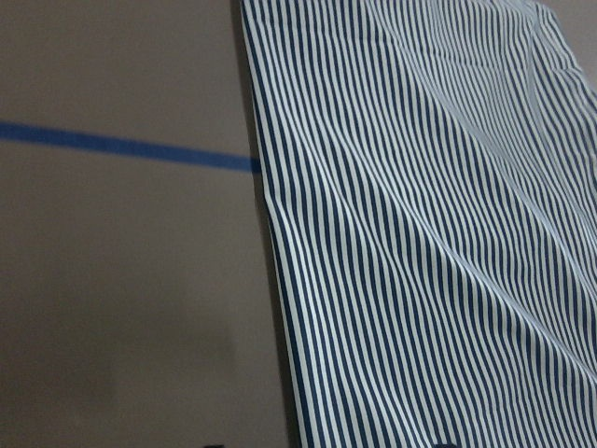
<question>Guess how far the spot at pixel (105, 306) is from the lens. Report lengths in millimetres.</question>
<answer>About 217mm from the camera.</answer>
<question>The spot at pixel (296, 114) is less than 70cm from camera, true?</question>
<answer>Yep.</answer>
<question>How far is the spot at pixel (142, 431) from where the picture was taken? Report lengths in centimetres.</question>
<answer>The camera is 20.7cm from the spot at pixel (142, 431).</answer>
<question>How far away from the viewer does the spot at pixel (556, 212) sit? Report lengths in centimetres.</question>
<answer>37.5cm.</answer>
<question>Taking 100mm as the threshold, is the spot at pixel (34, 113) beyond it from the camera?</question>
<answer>Yep.</answer>
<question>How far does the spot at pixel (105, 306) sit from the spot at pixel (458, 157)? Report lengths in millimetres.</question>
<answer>Approximately 273mm.</answer>
